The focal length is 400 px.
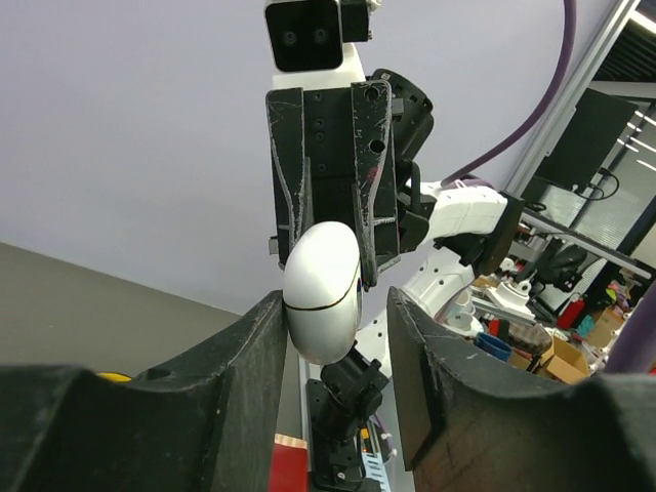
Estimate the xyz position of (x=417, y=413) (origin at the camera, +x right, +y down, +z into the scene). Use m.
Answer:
(0.021, 0.041, 0.098)

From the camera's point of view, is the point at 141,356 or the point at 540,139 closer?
the point at 141,356

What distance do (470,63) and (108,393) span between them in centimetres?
80.5

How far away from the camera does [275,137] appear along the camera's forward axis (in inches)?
8.53

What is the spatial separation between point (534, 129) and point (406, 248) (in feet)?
1.886

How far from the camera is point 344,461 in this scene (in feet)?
1.832

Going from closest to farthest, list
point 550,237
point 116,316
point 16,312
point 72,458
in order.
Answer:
point 72,458 < point 16,312 < point 116,316 < point 550,237

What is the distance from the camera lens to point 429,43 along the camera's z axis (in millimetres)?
694

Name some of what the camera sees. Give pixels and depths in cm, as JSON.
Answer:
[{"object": "case", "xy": [323, 292], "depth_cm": 12.9}]

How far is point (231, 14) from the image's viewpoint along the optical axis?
2.116ft

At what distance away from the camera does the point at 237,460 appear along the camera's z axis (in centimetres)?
8.2

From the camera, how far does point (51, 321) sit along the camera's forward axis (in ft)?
1.908

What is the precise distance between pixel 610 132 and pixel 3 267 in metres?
1.305

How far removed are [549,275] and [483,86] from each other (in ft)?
13.190

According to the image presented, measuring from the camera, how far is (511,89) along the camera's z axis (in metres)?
0.742

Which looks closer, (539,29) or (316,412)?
(316,412)

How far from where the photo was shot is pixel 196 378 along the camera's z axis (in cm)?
7.0

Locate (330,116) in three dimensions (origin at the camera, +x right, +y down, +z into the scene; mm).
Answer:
(-2, -76, 232)
